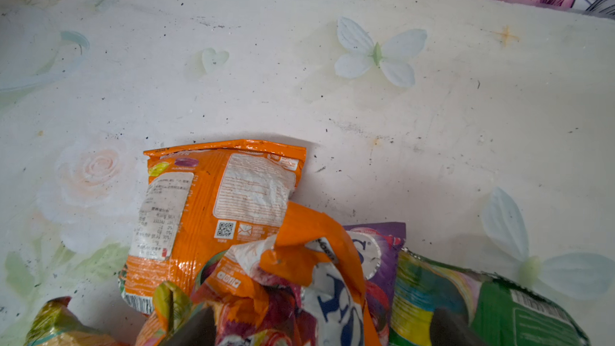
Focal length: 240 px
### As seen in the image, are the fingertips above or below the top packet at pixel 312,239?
below

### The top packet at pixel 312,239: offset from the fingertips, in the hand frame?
left 0.3 centimeters, then up 2.4 centimeters, then forward 1.7 centimeters

